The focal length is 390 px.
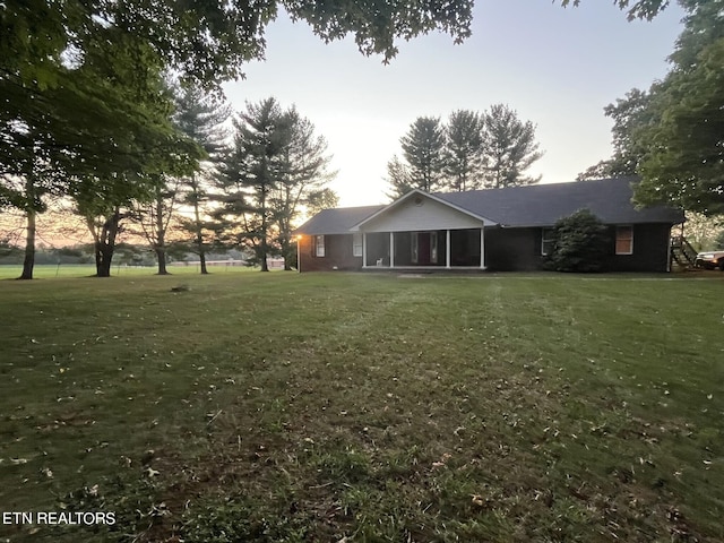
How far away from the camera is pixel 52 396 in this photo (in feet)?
12.4

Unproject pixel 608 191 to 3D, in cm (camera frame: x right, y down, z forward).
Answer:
(1321, -428, 2084)

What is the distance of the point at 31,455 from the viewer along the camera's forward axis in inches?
107

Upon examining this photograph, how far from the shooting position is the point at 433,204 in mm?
20828

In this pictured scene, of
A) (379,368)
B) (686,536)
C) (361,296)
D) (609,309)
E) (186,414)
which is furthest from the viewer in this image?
(361,296)

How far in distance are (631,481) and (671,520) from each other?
0.38m

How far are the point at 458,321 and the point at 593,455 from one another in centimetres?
465

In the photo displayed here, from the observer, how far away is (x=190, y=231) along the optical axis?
1178 inches

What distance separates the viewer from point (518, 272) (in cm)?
1958

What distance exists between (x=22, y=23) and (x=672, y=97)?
2137 centimetres

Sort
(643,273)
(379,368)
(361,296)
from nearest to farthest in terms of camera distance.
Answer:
(379,368), (361,296), (643,273)

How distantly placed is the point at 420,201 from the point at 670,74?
14.0 metres

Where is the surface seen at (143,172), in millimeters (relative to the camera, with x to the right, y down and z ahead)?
(-4613, -2086, 8180)

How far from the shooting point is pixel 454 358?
5.32 meters

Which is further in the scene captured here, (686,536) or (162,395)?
(162,395)

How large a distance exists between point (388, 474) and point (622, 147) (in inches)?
1528

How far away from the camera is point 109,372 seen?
14.9 ft

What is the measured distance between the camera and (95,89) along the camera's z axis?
259 inches

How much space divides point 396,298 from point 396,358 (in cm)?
577

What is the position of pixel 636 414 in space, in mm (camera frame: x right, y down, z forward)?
(2657, 1386, 3760)

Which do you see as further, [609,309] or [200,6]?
[609,309]

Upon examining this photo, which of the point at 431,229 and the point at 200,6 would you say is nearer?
the point at 200,6

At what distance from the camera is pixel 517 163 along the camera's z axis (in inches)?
1617
